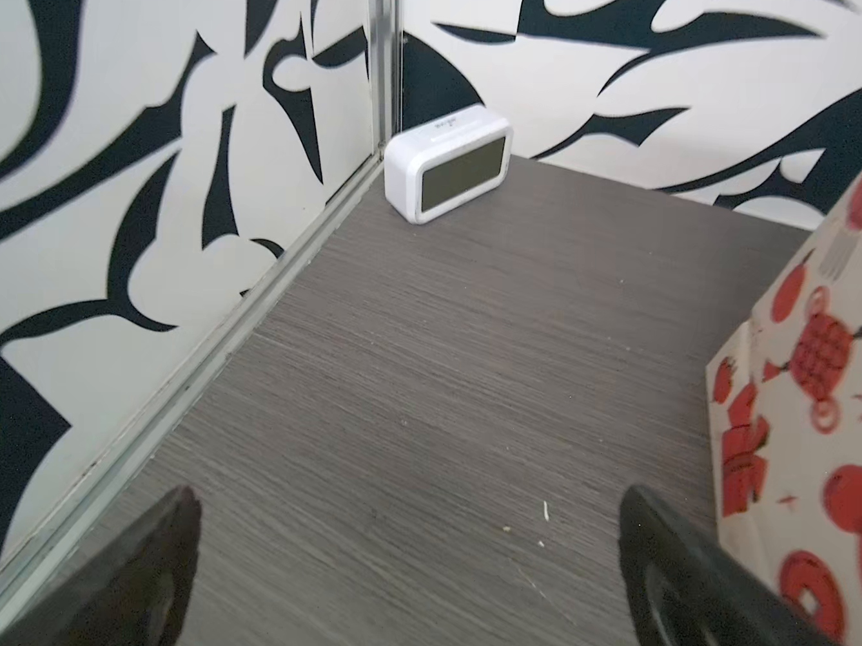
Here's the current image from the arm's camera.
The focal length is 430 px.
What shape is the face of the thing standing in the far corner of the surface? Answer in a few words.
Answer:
A rounded rectangle
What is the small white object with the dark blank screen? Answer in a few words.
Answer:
A digital clock
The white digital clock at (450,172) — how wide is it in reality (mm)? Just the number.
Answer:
85
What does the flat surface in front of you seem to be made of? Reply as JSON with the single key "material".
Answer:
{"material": "wood or wood-effect laminate"}
